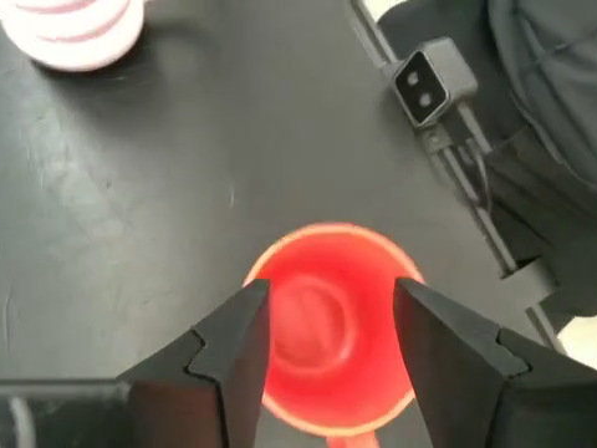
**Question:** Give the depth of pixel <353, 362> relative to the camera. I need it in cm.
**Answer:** Roughly 24.6 cm from the viewpoint.

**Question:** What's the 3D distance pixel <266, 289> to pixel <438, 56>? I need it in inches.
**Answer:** About 9.5 in apart.

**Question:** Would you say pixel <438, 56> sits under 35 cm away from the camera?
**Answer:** Yes.

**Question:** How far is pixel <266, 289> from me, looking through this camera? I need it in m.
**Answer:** That's 0.097 m.

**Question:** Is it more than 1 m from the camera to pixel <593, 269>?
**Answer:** No.

